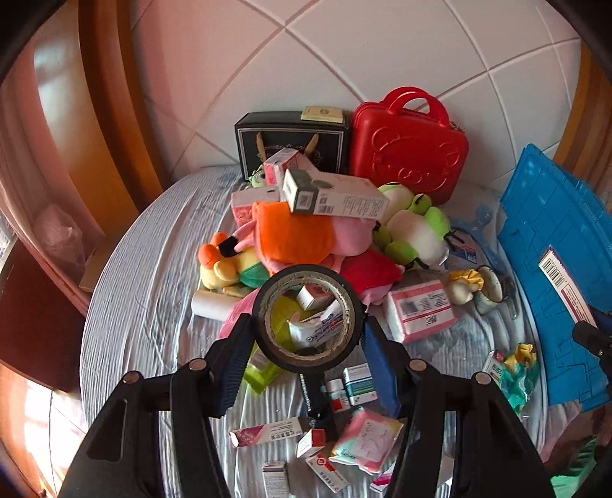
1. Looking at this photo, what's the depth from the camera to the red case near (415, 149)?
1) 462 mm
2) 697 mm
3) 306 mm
1
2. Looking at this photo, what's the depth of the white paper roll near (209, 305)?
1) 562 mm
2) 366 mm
2
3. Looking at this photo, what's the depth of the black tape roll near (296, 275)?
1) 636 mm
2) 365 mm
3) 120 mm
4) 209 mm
3
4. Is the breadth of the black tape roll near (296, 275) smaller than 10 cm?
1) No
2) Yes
2
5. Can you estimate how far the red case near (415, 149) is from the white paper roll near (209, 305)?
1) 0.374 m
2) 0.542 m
2
